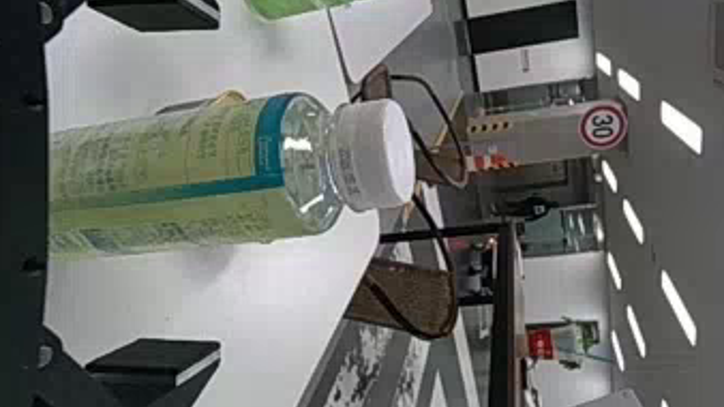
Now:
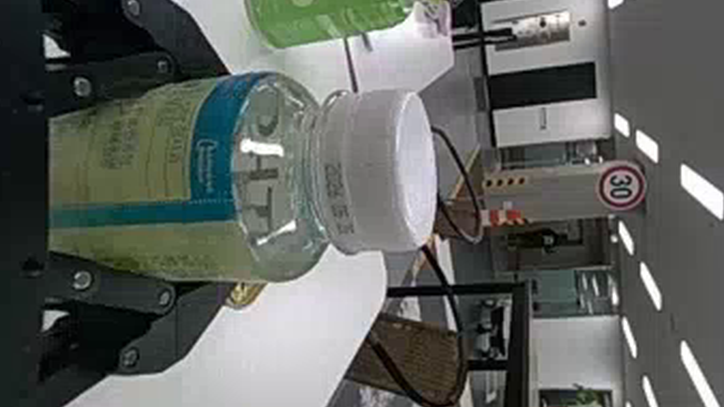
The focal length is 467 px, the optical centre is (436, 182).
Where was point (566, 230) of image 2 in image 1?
[551, 172]
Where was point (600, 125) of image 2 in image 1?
[583, 65]
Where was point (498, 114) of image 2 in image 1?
[479, 58]
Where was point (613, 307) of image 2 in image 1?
[598, 243]
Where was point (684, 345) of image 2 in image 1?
[664, 275]
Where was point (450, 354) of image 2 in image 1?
[442, 292]
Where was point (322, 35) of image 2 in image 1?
[309, 7]
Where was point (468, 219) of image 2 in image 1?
[453, 166]
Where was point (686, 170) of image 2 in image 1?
[666, 107]
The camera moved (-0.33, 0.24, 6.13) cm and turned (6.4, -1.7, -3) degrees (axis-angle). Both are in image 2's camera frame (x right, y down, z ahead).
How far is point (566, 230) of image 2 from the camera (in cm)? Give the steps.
In image 1: (551, 172)
Lens distortion: small
With the camera's turn undone = (551, 172) rotated by (-6.4, 1.7, 3) degrees = (565, 231)
Disparity in x = 565 - 566 = -1 px, too small to triangulate
Depth by eye ~ 942.0 cm
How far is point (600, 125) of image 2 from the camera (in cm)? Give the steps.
In image 1: (583, 65)
Lens distortion: small
With the camera's turn undone = (583, 65) rotated by (-6.4, 1.7, 3) degrees = (600, 126)
Disparity in y = 126 - 125 = 1 px, too small to triangulate
Depth by eye ~ 864.7 cm
